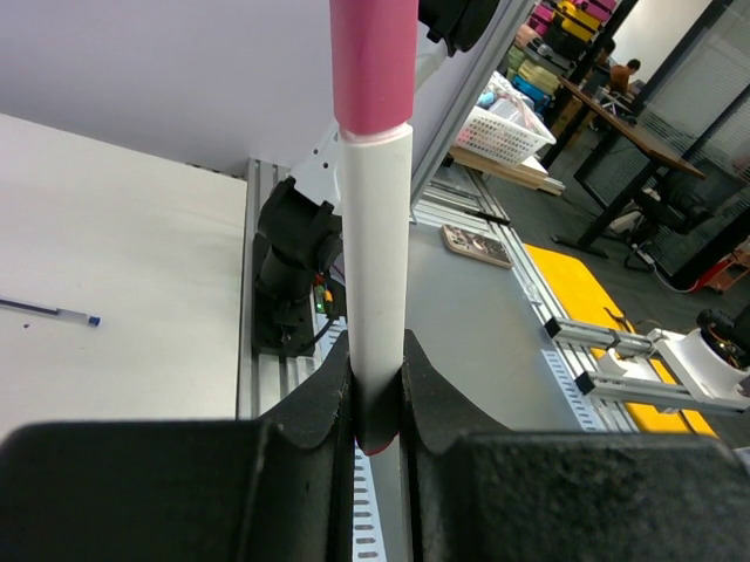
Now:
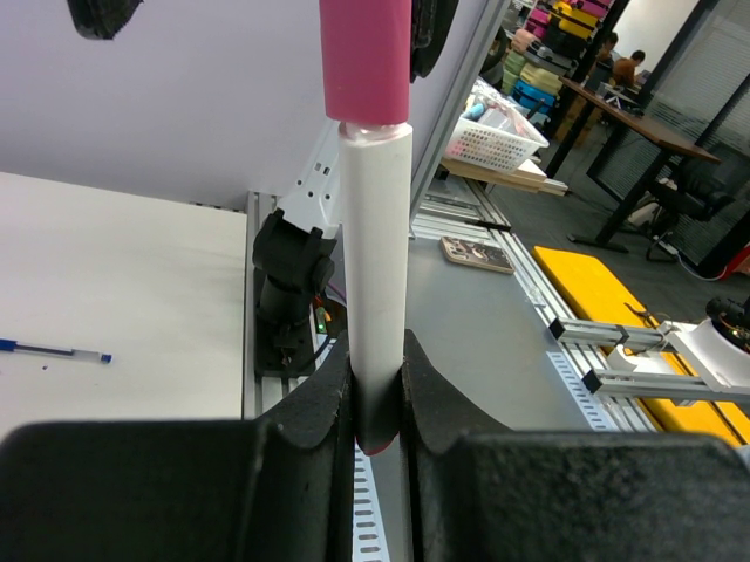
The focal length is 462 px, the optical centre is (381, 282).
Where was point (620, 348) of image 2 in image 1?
[612, 352]
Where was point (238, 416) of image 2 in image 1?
[233, 393]
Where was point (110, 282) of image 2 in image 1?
[100, 240]
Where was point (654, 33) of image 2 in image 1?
[652, 44]
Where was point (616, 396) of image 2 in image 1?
[606, 399]
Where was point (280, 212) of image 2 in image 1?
[291, 180]
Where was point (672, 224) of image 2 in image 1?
[651, 234]
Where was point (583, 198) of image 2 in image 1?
[568, 200]
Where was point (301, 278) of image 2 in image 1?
[306, 253]
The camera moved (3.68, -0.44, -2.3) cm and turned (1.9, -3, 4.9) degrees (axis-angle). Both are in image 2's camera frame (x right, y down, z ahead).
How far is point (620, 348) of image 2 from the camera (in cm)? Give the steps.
Match in image 1: (612, 352)
Lens distortion: small
With the camera's turn undone = (612, 352) rotated by (-1.9, 3, -4.9) degrees = (650, 348)
Parallax in x = 650 - 620 = 30 px
Pixels from centre = 650 - 381 = 269 px
Depth = (focal length * move right - pixels from centre * move ahead) / parallax = (462 * 3.68 - 269 * (-2.3)) / 30 = (1700.16 - (-618.7)) / 30 = 2318.86 / 30 = 77.3 cm
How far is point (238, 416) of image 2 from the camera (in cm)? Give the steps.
Match in image 1: (233, 393)
Lens distortion: small
With the camera's turn undone = (233, 393) rotated by (-1.9, 3, -4.9) degrees = (269, 419)
Parallax in x = 269 - 238 = 31 px
Pixels from centre = 269 - 381 = -112 px
Depth = (focal length * move right - pixels from centre * move ahead) / parallax = (462 * 3.68 - (-112) * (-2.3)) / 31 = (1700.16 - 257.6) / 31 = 1442.56 / 31 = 46.5 cm
